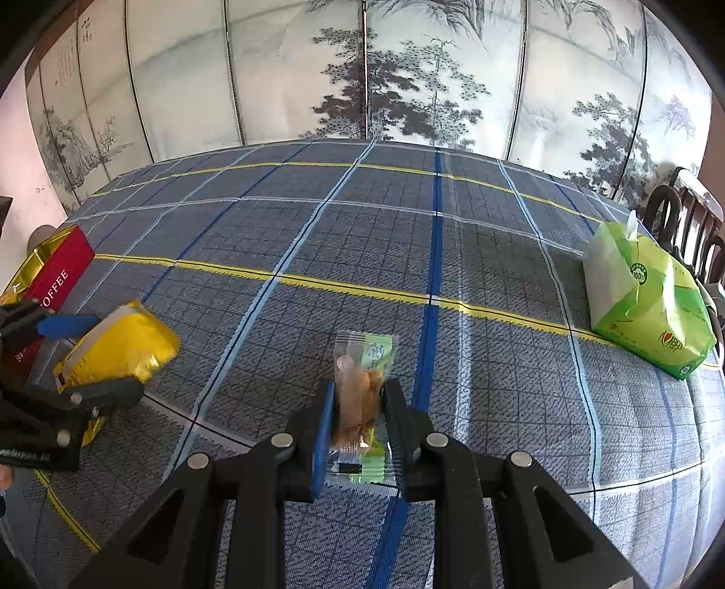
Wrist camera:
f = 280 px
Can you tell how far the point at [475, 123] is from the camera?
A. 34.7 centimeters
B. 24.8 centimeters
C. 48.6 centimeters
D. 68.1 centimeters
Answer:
D. 68.1 centimeters
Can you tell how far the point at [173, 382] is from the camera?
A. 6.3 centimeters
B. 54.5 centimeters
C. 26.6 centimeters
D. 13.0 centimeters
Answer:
D. 13.0 centimeters
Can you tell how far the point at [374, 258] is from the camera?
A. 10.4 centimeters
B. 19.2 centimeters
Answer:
B. 19.2 centimeters
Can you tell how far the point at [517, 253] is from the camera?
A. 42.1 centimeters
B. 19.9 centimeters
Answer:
B. 19.9 centimeters
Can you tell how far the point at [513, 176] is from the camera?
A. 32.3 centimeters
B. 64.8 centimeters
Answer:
A. 32.3 centimeters
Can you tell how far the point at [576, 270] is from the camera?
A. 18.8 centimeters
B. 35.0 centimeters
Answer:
A. 18.8 centimeters
